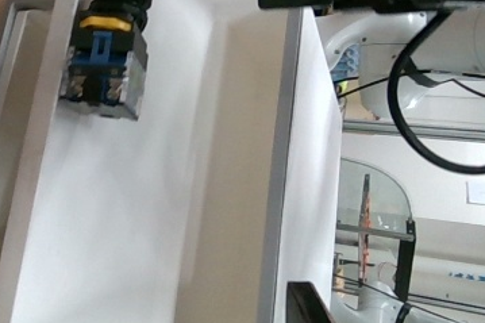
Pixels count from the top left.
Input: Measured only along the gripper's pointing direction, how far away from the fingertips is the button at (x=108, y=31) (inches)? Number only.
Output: 4.1
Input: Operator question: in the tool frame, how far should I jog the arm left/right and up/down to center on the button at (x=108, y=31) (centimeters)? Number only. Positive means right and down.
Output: -1.9, -8.6
